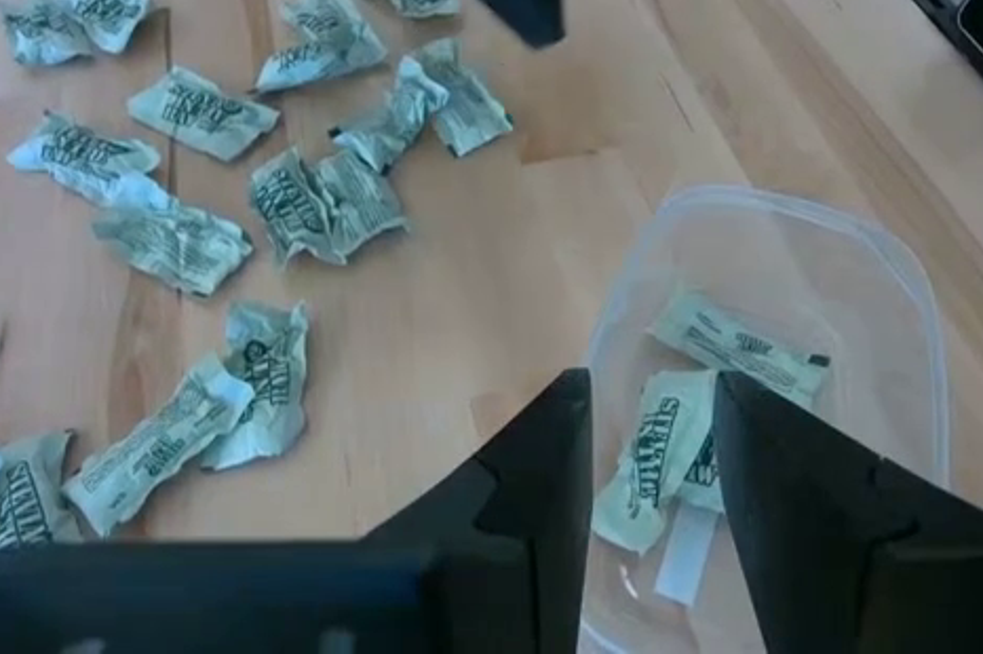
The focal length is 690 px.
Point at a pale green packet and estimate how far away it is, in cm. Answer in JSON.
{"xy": [661, 452], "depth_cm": 19.8}
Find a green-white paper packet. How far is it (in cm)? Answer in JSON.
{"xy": [127, 471], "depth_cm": 19.9}
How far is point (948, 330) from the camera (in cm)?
25.3
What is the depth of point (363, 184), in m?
0.26
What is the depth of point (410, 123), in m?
0.28
